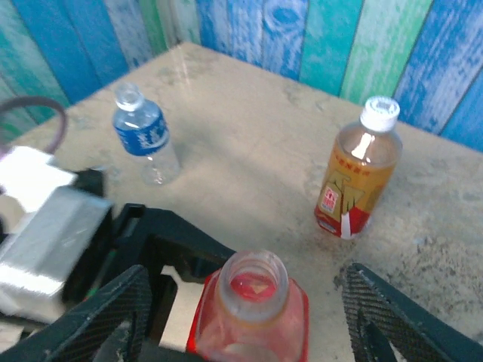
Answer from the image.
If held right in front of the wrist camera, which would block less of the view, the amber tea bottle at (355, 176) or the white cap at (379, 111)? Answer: the white cap
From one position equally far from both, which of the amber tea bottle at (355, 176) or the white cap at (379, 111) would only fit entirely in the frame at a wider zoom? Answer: the amber tea bottle
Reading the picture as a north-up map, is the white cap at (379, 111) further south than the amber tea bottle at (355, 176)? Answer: no
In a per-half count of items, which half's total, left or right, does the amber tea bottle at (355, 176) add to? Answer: right
